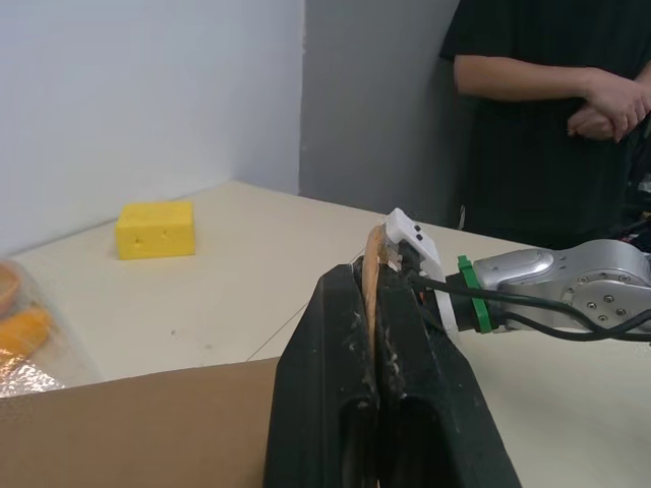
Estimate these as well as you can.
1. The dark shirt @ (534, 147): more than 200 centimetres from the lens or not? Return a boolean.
False
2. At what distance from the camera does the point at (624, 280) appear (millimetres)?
268 millimetres.
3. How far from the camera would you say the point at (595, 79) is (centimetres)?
77.8 centimetres.
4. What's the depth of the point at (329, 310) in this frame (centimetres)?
7.2 centimetres.
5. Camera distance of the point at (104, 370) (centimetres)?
36.9 centimetres.
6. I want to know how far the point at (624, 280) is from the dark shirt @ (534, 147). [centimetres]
67.9 centimetres.
